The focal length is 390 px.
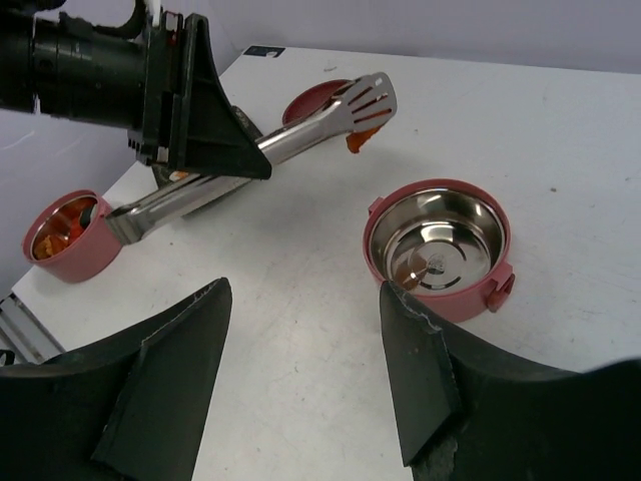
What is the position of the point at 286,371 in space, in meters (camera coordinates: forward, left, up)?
(0.434, 0.038, -0.138)

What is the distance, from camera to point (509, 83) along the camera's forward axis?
56.8 centimetres

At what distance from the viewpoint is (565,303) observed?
38.0cm

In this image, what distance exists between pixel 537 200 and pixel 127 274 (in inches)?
22.81

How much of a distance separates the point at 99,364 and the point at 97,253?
0.621m

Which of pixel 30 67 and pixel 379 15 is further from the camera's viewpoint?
pixel 379 15

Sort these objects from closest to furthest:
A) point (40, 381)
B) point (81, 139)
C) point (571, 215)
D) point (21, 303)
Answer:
point (40, 381), point (571, 215), point (21, 303), point (81, 139)

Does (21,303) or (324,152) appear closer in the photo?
(324,152)

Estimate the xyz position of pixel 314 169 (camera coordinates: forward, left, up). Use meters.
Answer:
(0.600, 0.009, 0.117)

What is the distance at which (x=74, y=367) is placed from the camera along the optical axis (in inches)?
2.65

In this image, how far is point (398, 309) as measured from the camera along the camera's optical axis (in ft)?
0.397

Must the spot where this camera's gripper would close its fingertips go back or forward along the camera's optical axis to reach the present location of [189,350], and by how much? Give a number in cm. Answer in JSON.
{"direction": "back", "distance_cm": 4.4}

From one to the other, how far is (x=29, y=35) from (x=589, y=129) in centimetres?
56.2

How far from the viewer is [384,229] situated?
446 mm

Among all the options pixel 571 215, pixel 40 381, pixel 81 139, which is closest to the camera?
pixel 40 381

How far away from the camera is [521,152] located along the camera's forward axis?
0.495 metres

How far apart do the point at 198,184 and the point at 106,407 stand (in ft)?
0.833

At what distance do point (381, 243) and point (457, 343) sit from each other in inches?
14.15

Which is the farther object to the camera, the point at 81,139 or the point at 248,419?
the point at 81,139

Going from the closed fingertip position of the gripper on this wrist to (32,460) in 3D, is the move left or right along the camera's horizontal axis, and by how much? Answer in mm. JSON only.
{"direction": "left", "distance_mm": 33}

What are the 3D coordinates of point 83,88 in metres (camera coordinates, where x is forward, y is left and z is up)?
(0.229, 0.140, 0.093)

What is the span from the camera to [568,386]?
0.142 ft

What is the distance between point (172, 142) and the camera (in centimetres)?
25.3

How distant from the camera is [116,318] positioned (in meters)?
0.562

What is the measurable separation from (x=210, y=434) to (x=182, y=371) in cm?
37.4

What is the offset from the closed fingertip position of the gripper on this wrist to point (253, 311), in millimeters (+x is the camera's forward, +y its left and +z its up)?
(343, 78, -65)

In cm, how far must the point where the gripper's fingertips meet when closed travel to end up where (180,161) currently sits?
15.9
